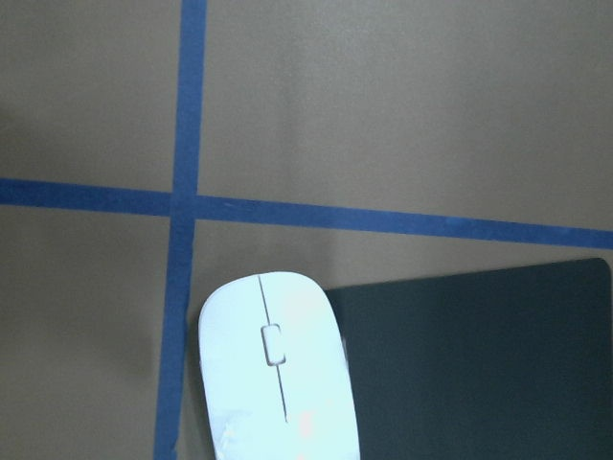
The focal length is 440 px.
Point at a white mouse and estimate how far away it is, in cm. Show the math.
Position in the image: (280, 400)
Opposite edges: (204, 382), (345, 361)
Span in pixels = sqrt((345 - 204)^2 + (382 - 361)^2) = 143 px
Actual span ≈ 5.6 cm
Distance from the camera = focal length * actual span / span in pixels = 440 * 5.6 / 143 = 17.2 cm
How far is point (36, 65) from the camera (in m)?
0.169
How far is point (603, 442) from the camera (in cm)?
24.5
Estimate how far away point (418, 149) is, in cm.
21.0
